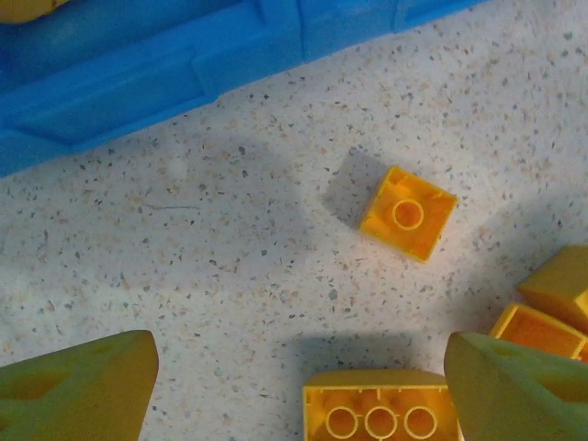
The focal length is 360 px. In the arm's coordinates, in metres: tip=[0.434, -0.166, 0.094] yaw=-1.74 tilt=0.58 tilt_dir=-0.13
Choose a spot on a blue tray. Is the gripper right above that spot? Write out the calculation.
Blue tray: pixel (139, 92)
Going straight down, the gripper lands at: (303, 308)
Offset right in the picture ≈ -0.062 m
Offset up in the picture ≈ 0.087 m
Picture right, in the arm's axes = (cos(yaw), sin(yaw)) = (cos(-1.74), sin(-1.74)) = (-0.168, -0.986)
Picture up, in the arm's axes = (-sin(yaw), cos(yaw)) = (0.986, -0.168)
Move = offset right × picture right + offset up × picture up = -0.062 × (-0.168, -0.986) + 0.087 × (0.986, -0.168) = (0.096, 0.047) m
New position = tip + move = (0.434, -0.166) + (0.096, 0.047) = (0.530, -0.119) m
Distance to move = √(0.096² + 0.047²) = 0.107 m
Lined up (within 0.02 m)? 0.107 ≥ 0.02, so no
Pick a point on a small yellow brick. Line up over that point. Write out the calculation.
Small yellow brick: pixel (409, 214)
Going straight down, the gripper lands at: (303, 308)
Offset right in the picture ≈ 0.046 m
Offset up in the picture ≈ 0.043 m
Picture right, in the arm's axes = (cos(yaw), sin(yaw)) = (cos(-1.74), sin(-1.74)) = (-0.168, -0.986)
Picture up, in the arm's axes = (-sin(yaw), cos(yaw)) = (0.986, -0.168)
Move = offset right × picture right + offset up × picture up = 0.046 × (-0.168, -0.986) + 0.043 × (0.986, -0.168) = (0.035, -0.053) m
New position = tip + move = (0.434, -0.166) + (0.035, -0.053) = (0.469, -0.219) m
Distance to move = √(0.035² + (-0.053)²) = 0.064 m
Lined up before the move (within 0.02 m)? 0.064 ≥ 0.02, so no
